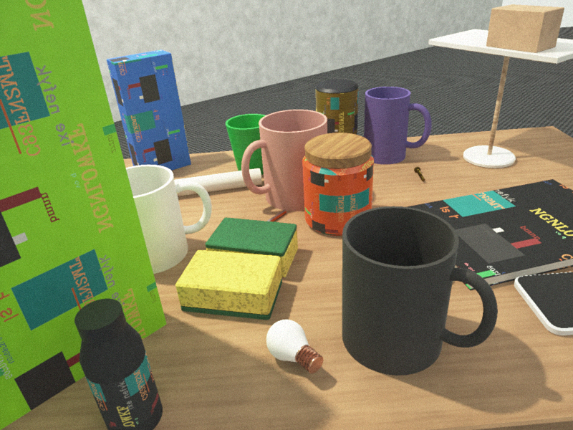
Give me the range from the camera to the sponge @ (256, 239). Round it. Say it as you would aloud.

fifty centimetres

Distance of the book @ (511, 230) from the lens? Round it. Say it as you would aloud.

fifty-two centimetres

I need to know which of the box @ (150, 109) and the point at (202, 26) is farther from the camera.

the point at (202, 26)

I need to know which is nearer the camera, the point at (234, 44) or the point at (139, 119).

the point at (139, 119)

If I'm looking through this camera, how far away is the point at (108, 328)? Round it. Say it as you would aloud.

twenty-nine centimetres

From where this photo was taken, how far away is the point at (41, 155)? Round it. Say it as you would aloud.

thirty-one centimetres

